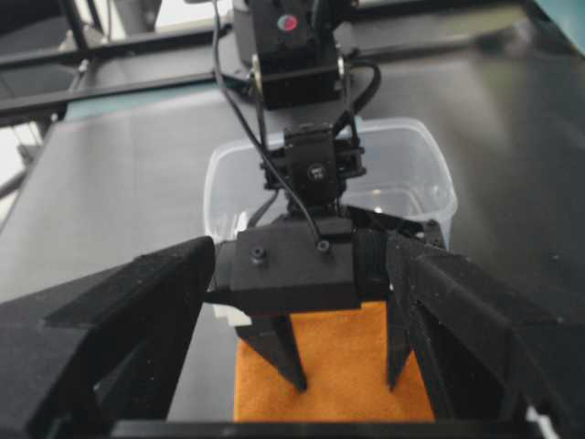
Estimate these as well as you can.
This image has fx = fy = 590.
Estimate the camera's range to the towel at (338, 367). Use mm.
About 470 mm
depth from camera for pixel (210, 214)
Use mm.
About 555 mm
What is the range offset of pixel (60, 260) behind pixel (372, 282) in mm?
About 360 mm
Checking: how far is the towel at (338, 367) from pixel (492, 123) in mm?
About 395 mm
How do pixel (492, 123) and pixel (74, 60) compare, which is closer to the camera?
Pixel (492, 123)
